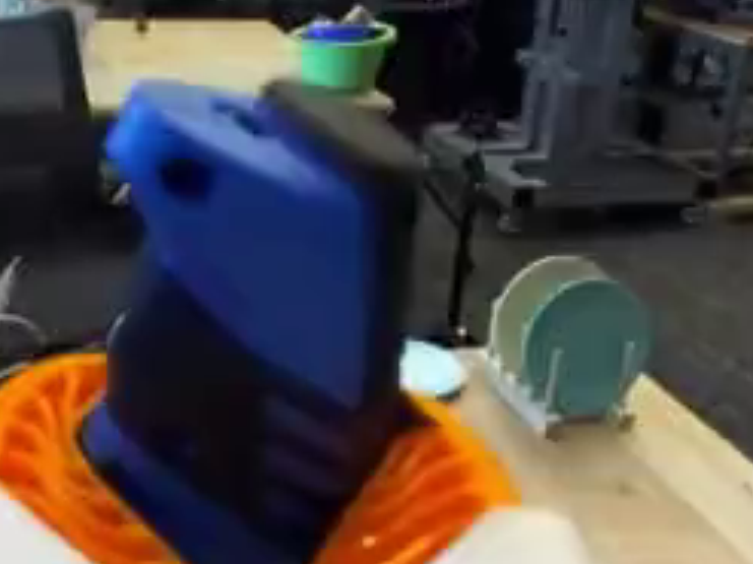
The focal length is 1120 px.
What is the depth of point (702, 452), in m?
0.888
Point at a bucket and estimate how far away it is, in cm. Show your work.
Position in the image: (339, 50)
Edges: (301, 60), (383, 57)
Size in the image = sqrt((383 - 301)^2 + (60 - 57)^2) = 82 px
True size ≈ 21.0 cm
Distance from the camera = focal length * true size / size in the image = 1120 * 21.0 / 82 = 286.8 cm
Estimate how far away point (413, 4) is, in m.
4.857
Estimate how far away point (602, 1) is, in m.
4.220
